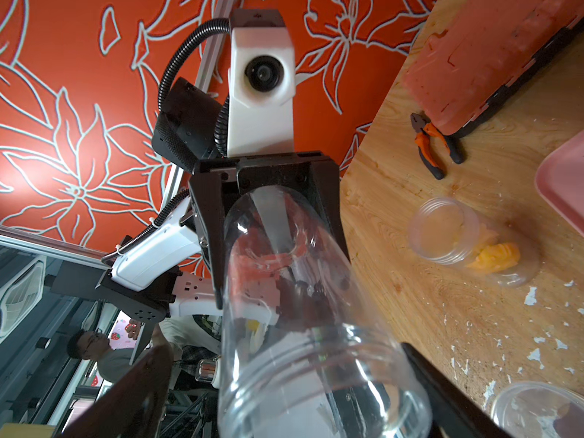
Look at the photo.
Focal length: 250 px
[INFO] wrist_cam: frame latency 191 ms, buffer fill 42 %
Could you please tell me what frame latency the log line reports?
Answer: The log line reports a frame latency of 191 ms.
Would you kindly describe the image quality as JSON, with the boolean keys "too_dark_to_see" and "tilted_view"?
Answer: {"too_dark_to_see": false, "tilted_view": true}
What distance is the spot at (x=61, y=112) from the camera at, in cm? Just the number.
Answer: 54.5
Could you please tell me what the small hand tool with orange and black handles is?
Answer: A pair of pliers
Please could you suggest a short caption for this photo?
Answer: Robot workspace beside a floral wall
